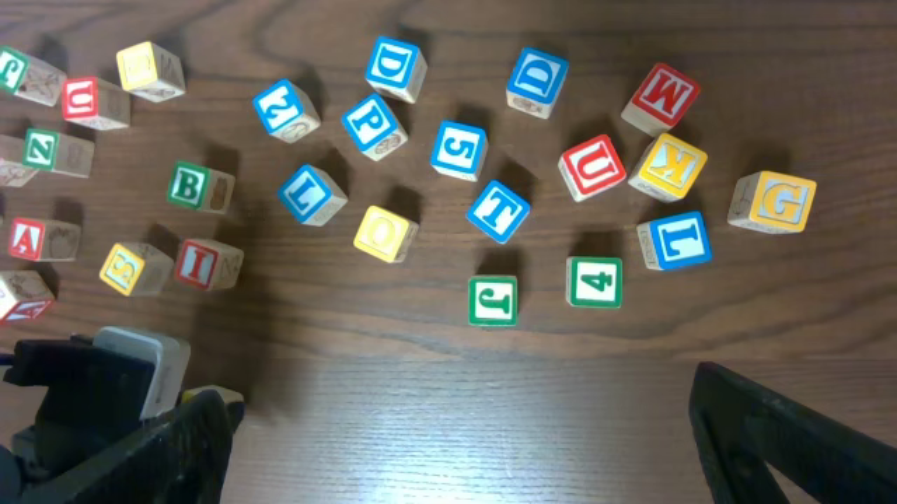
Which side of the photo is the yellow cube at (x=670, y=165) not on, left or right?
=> left
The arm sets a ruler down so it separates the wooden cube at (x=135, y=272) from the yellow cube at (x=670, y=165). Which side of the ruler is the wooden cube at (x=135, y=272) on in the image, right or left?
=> left
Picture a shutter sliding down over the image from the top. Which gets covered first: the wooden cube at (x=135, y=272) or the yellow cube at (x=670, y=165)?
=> the yellow cube
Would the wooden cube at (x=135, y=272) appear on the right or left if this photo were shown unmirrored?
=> left
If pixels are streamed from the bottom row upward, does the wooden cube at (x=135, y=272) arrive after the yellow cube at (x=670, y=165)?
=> no
